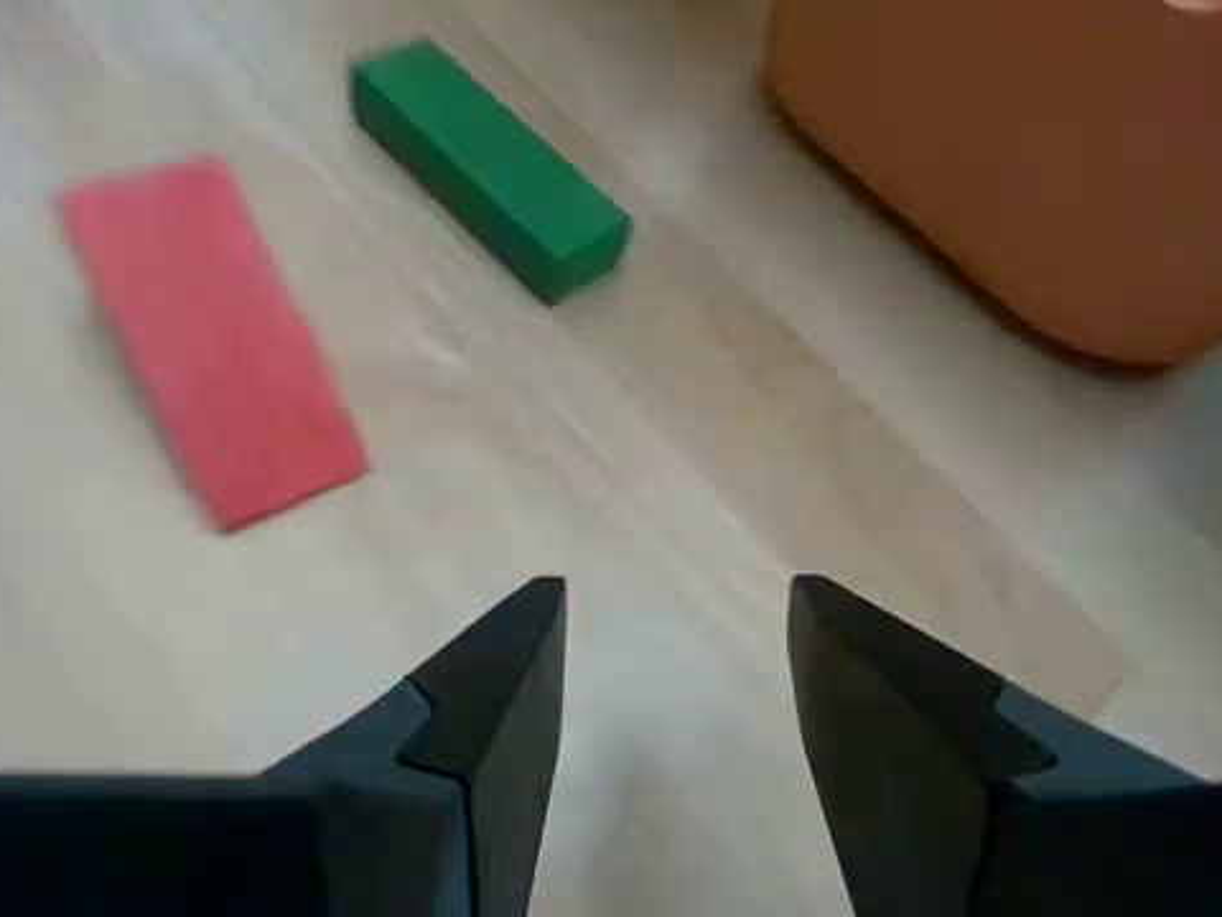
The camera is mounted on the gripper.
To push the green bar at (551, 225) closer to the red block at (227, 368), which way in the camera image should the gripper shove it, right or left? left
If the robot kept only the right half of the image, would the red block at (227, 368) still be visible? no
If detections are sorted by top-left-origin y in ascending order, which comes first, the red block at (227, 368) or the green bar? the green bar
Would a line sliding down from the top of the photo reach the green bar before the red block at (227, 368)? yes
